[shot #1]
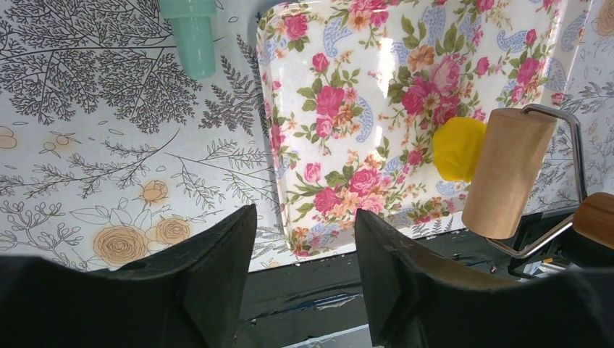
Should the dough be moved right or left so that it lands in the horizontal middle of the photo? left
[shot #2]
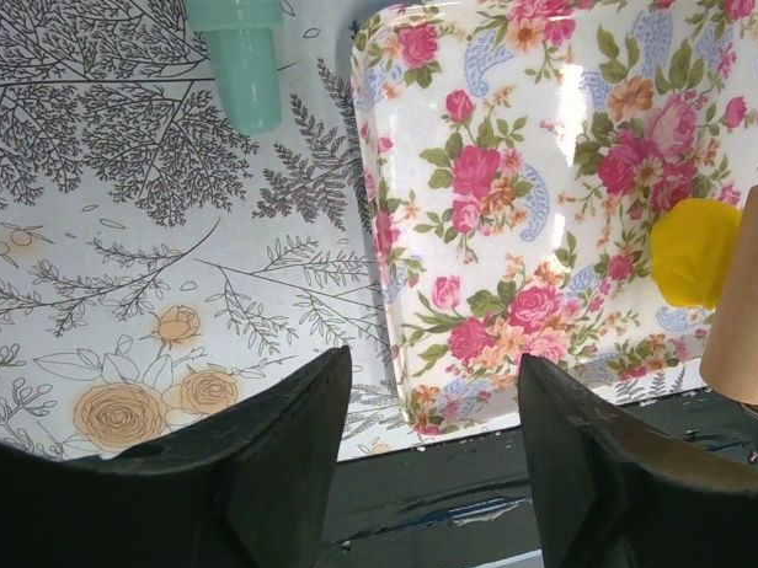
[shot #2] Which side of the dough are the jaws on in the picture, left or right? left
